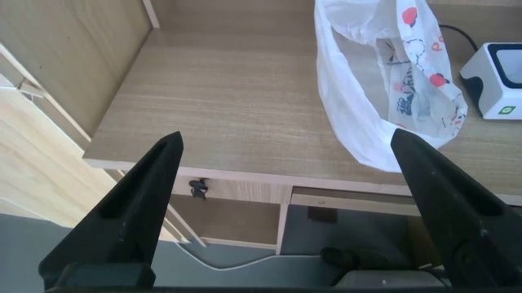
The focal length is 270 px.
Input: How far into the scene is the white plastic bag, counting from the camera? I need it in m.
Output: 0.498
